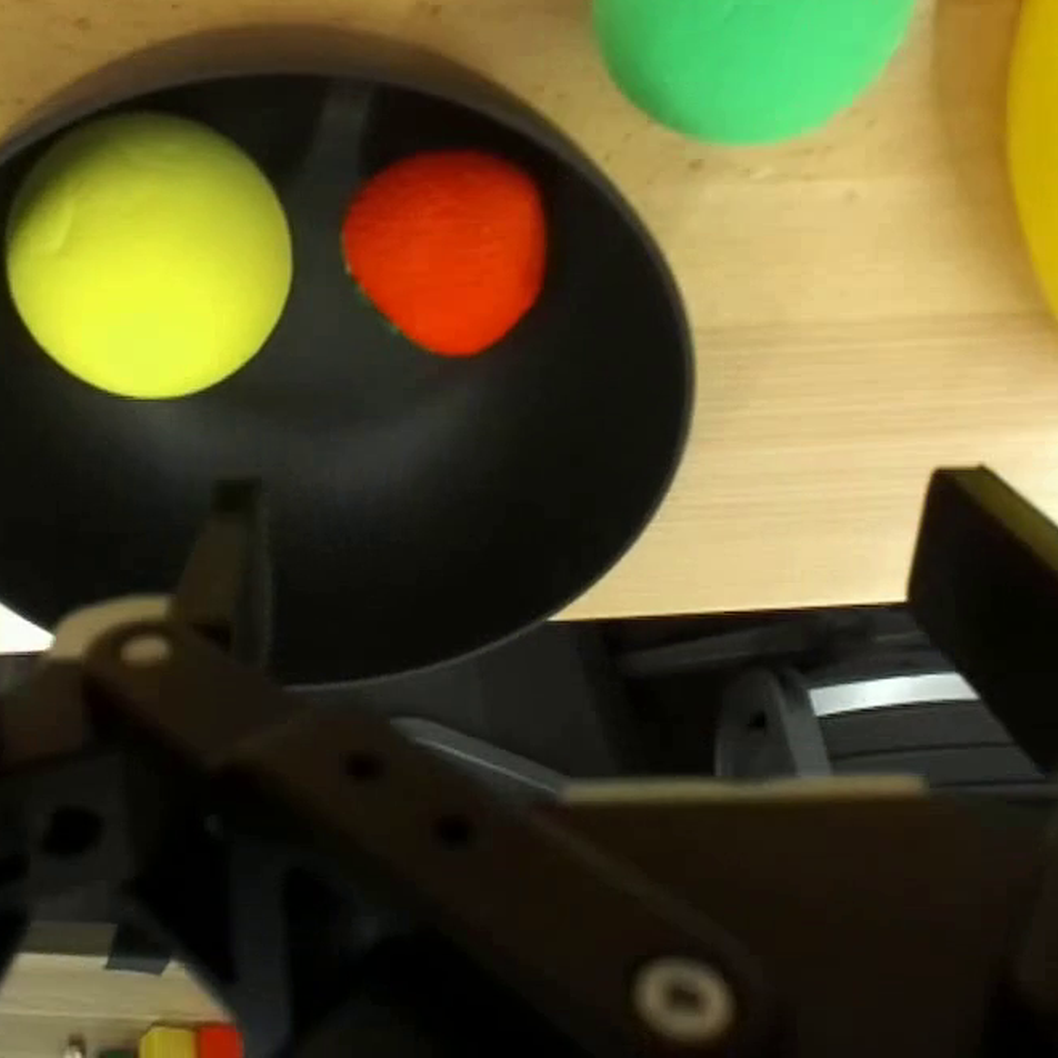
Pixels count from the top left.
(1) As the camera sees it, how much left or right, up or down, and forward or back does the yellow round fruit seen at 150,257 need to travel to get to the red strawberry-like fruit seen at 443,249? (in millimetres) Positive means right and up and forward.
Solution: 58, 6, 22
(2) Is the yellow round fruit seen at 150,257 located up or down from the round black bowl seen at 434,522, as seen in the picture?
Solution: up
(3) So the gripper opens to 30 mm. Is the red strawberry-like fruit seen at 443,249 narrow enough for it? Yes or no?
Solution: No.
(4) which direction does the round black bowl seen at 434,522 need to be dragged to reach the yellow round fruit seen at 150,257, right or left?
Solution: left
